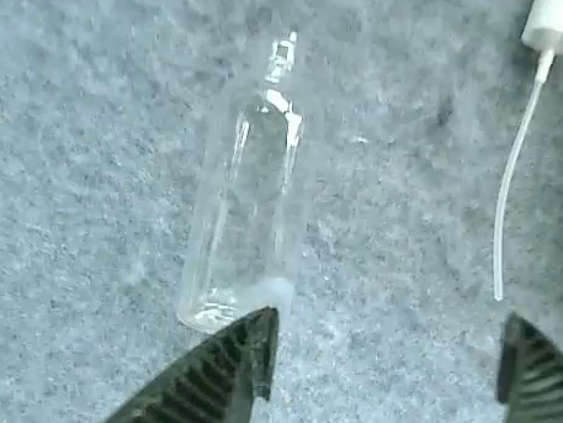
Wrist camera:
How far does the spot at (373,270) lie from the point of view of this shot?
=> Approximately 23.4 centimetres.
Now find how far the spot at (157,63) is from the spot at (288,215).
=> Approximately 8.0 centimetres.
Which lies at the greater depth: the spot at (206,371) or the spot at (288,215)?
=> The spot at (288,215).
Depth reading at the spot at (157,63)?
=> Approximately 22.9 centimetres.
At what distance from the camera does the spot at (542,125) appear?
=> Approximately 23.2 centimetres.
How far would I have to move to get from the spot at (354,138) to the spot at (136,59) in a straight line?
=> Approximately 9.3 centimetres.
Depth reading at the spot at (354,138)?
=> Approximately 23.1 centimetres.
Compute the depth of the spot at (136,59) in camera coordinates.
=> Approximately 22.9 centimetres.
